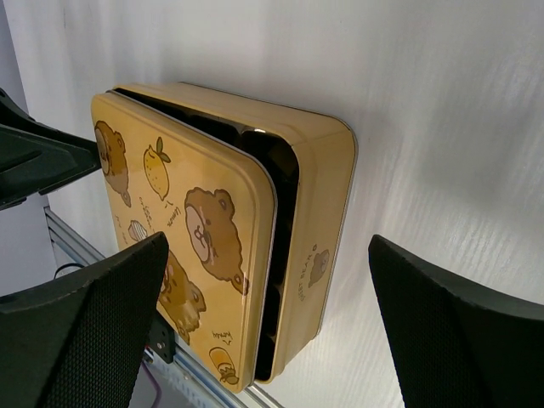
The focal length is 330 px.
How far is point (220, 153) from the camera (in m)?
0.165
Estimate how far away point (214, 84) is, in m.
0.253
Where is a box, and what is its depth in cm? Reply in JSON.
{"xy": [242, 178], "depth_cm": 15.5}
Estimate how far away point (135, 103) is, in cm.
22.0
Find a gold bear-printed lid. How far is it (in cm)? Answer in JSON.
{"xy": [176, 182], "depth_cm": 19.5}
